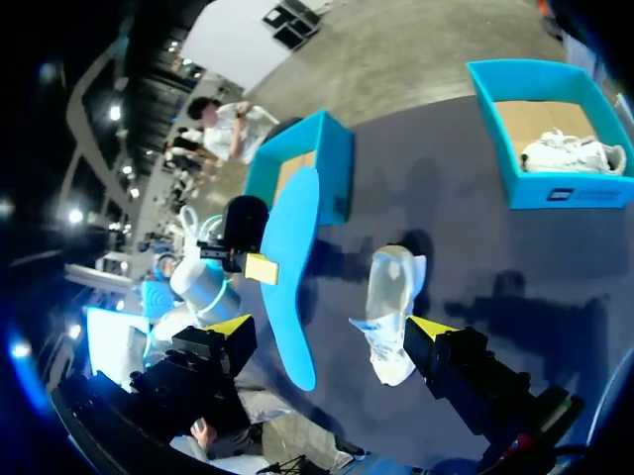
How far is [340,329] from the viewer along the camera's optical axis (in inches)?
19.84

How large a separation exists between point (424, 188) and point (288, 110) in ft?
9.840

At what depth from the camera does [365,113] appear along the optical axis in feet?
5.392

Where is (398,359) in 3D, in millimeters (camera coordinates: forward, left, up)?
(320, -122, -210)

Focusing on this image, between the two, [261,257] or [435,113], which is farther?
[435,113]

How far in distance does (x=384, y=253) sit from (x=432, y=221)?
0.156 m

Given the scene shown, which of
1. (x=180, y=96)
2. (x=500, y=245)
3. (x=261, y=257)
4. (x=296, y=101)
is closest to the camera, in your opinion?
(x=261, y=257)

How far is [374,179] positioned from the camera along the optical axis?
52.4cm

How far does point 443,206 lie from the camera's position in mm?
396

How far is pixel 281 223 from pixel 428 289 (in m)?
0.326

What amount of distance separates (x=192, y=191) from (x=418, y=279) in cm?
660.3

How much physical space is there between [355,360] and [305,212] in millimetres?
424

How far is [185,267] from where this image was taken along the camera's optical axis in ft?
1.115

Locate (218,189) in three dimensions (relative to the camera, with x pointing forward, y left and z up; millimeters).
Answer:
(3775, 2329, 1117)

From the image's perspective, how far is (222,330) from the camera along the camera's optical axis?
81mm

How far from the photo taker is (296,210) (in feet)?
0.662

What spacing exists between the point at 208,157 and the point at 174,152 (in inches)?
34.57

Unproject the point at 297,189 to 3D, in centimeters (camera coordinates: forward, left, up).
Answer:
(21.0, 3.5, 5.6)

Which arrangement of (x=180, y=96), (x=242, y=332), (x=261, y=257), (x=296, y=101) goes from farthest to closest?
(x=180, y=96) > (x=296, y=101) > (x=261, y=257) > (x=242, y=332)

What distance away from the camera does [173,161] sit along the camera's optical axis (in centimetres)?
354.6

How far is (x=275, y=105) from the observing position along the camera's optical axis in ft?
9.848

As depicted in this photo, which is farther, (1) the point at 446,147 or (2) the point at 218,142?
(2) the point at 218,142

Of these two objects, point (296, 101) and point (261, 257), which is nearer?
point (261, 257)
